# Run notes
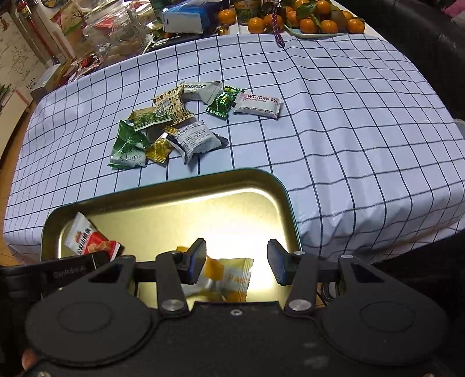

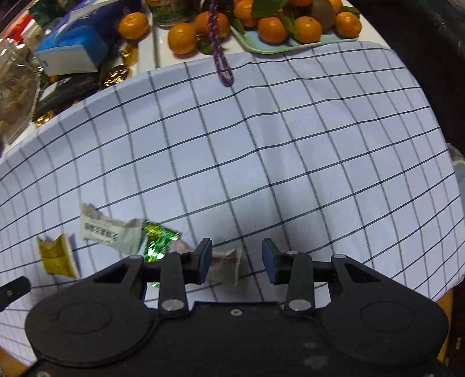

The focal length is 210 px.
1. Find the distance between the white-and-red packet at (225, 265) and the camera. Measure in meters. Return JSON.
{"result_m": 0.174}
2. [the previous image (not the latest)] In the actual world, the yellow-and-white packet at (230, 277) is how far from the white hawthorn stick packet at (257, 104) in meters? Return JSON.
{"result_m": 0.212}
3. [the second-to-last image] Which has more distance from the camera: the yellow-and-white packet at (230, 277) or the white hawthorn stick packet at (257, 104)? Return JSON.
{"result": "white hawthorn stick packet"}
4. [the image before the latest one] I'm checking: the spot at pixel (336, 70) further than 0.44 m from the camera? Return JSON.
{"result": false}
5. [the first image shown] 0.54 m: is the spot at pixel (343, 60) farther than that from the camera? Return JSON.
{"result": false}
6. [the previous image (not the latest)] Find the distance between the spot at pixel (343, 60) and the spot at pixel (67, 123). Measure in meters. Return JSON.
{"result_m": 0.588}
